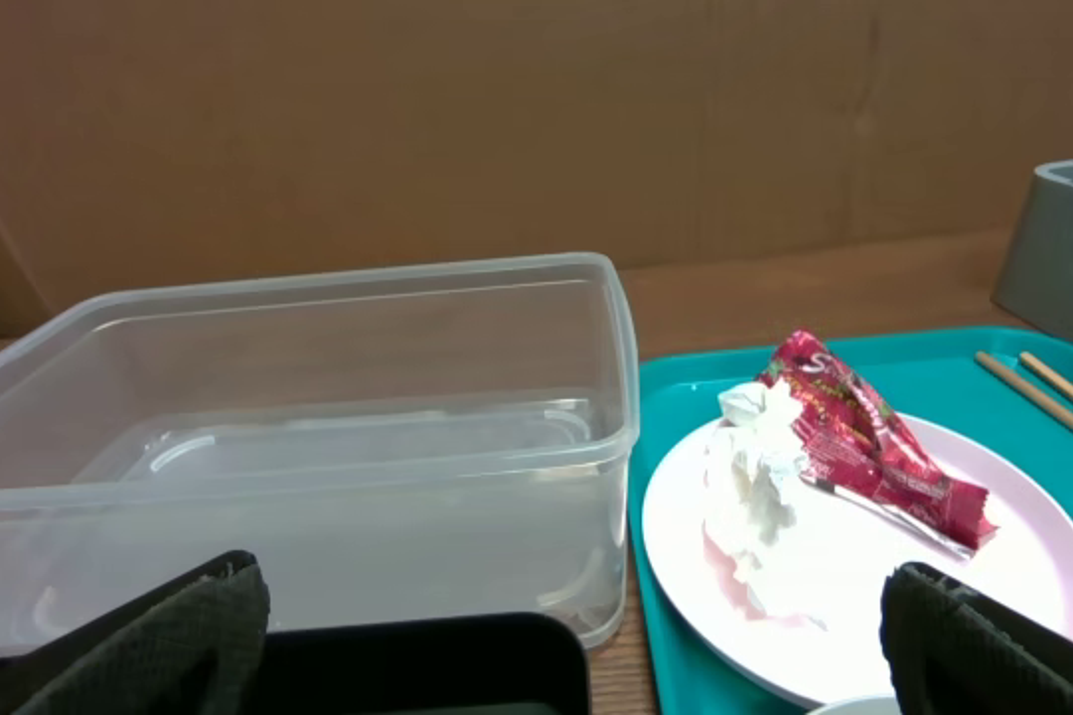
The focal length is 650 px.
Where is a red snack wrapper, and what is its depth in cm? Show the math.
Pixel: (869, 459)
Edges: (767, 368), (972, 551)
Size in pixels = sqrt((972 - 767)^2 + (551 - 368)^2) = 275 px
Physical size ≈ 12.7 cm
Depth = focal length * physical size / size in pixels = 650 * 12.7 / 275 = 30.0 cm
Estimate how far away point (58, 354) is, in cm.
34.5
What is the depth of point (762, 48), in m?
0.534
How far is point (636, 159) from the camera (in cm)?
57.3
